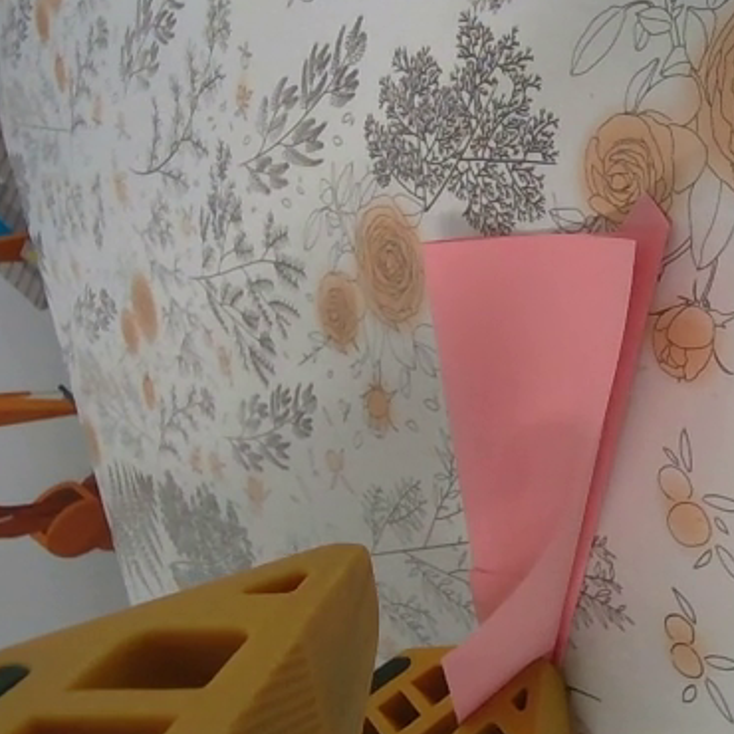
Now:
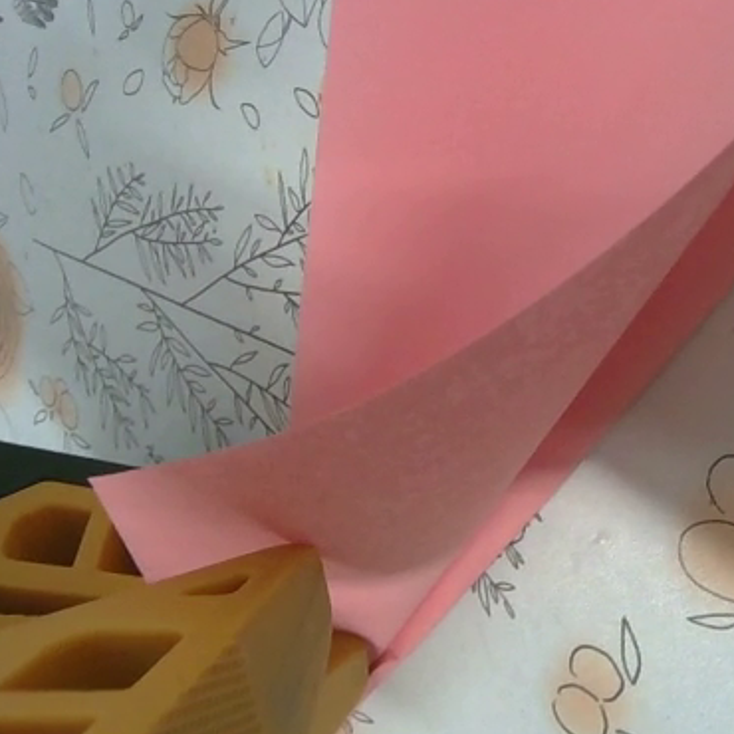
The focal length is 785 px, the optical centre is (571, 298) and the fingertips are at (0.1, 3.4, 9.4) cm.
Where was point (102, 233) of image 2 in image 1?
[374, 531]
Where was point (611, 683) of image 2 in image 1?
[688, 630]
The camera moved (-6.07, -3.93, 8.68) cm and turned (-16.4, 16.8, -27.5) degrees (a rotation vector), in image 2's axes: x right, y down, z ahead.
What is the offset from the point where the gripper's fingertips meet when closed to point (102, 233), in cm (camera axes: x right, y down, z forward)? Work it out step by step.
Match in image 1: (374, 531)
Lens distortion: small
With the camera's turn undone = (374, 531) rotated by (16.4, -16.8, 27.5) degrees = (74, 134)
Disparity in y = 134 − 233 = -99 px
Pixels from centre = 134 − 298 = -164 px
Depth = (focal length × move down − pixels from centre × move ahead) ÷ disparity = (785 × (-3.93) − (-164) × 8.68) ÷ (-99) = (-3085.05 − (-1423.52)) ÷ (-99) = -1661.53 ÷ (-99) = 16.8 cm
Right of the camera = (x − centre x) × depth ÷ focal length = (102 − 571) × 16.8 ÷ 785 = -10.0 cm
Down from the camera = (y − centre y) × depth ÷ focal length = (233 − 298) × 16.8 ÷ 785 = -1.4 cm
Offset = (right, down, depth) − fingertips = (-10.0, -1.4, 16.8) − (0.1, 3.4, 9.4) = (-10.1, -4.8, 7.4) cm
Would the fingertips close on that exact spot? no
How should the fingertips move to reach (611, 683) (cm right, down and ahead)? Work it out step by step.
Match in image 1: (688, 630)
Lens distortion: small
With the camera's turn undone = (688, 630) rotated by (16.4, -16.8, 27.5) degrees = (356, 361)
Disparity in y = 361 − 683 = -322 px
Pixels from centre = 361 − 298 = 63 px
Depth = (focal length × move down − pixels from centre × move ahead) ÷ disparity = (785 × (-3.93) − 63 × 8.68) ÷ (-322) = (-3085.05 − 546.84) ÷ (-322) = -3631.89 ÷ (-322) = 11.3 cm
Right of the camera = (x − centre x) × depth ÷ focal length = (611 − 571) × 11.3 ÷ 785 = 0.6 cm
Down from the camera = (y − centre y) × depth ÷ focal length = (683 − 298) × 11.3 ÷ 785 = 5.5 cm
Offset = (right, down, depth) − fingertips = (0.6, 5.5, 11.3) − (0.1, 3.4, 9.4) = (0.5, 2.1, 1.9) cm
Would the fingertips close on that exact spot? no
